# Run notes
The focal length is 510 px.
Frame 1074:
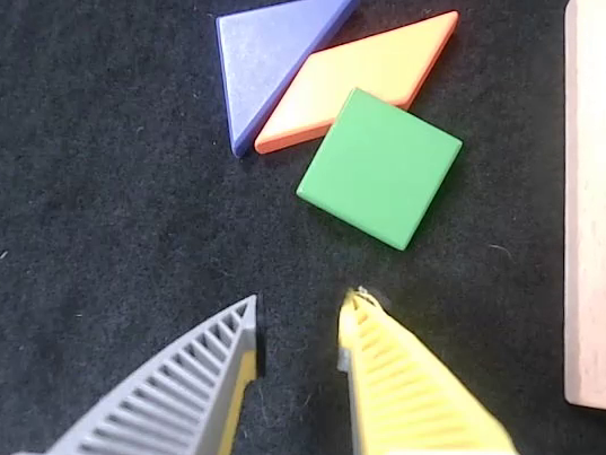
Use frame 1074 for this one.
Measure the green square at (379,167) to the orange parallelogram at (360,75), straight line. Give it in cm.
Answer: 3.1
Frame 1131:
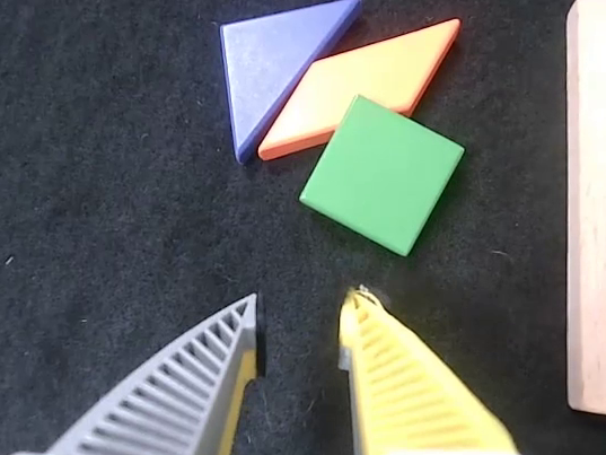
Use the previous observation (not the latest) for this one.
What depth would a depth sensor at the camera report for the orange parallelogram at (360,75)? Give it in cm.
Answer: 15.5
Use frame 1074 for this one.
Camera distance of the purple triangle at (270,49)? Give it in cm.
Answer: 15.9
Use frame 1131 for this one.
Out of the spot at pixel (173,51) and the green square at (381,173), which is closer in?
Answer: green square at (381,173)
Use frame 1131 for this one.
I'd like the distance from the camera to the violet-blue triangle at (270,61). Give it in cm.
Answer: 16.0
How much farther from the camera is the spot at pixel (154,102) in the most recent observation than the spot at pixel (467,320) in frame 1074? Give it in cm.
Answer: 2.5
